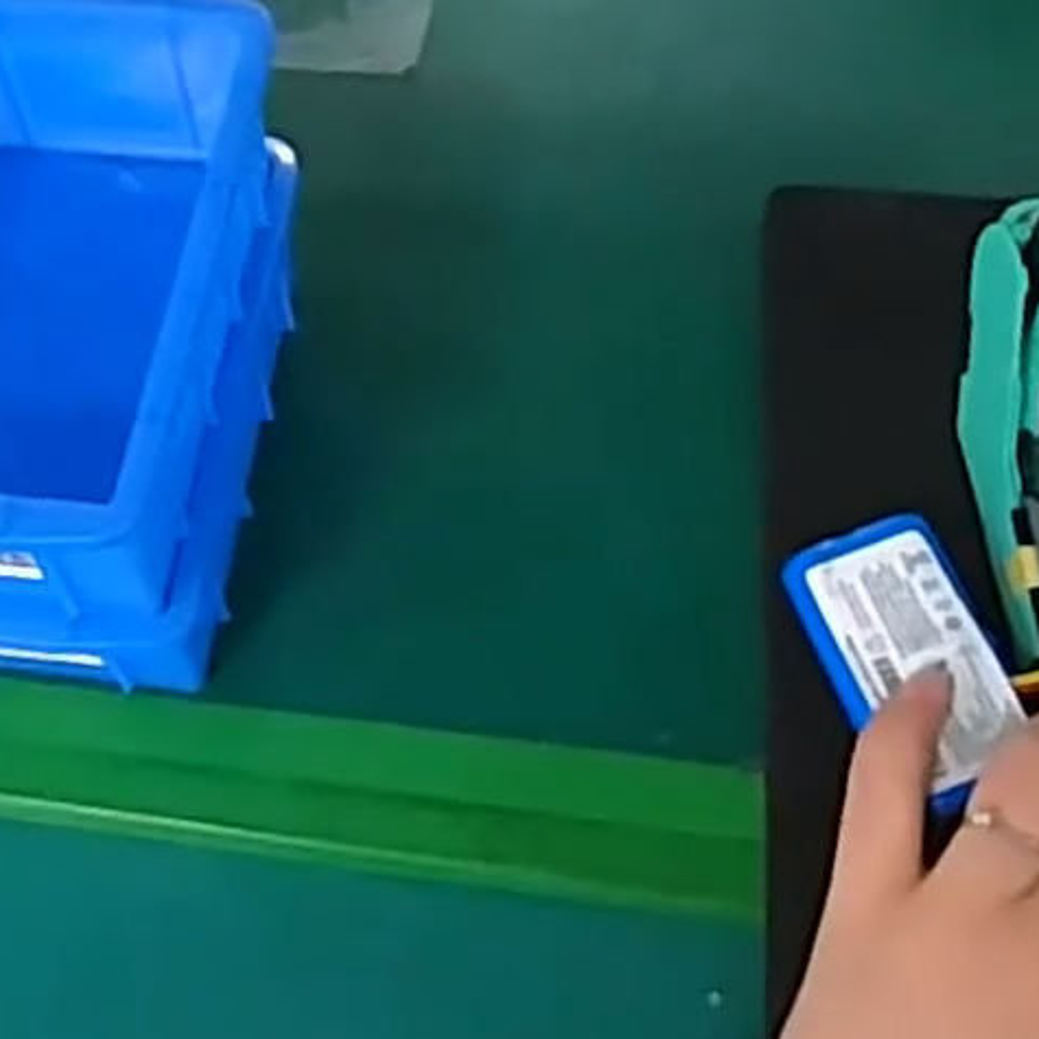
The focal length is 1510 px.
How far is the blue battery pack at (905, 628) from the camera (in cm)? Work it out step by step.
Edge pixels: (822, 540), (962, 807)
True size ≈ 6.8 cm
Size in the image = √((962 - 822)² + (807 - 540)²) = 301 px
Distance from the camera = focal length · true size / size in the image = 1510 · 6.8 / 301 = 34.1 cm
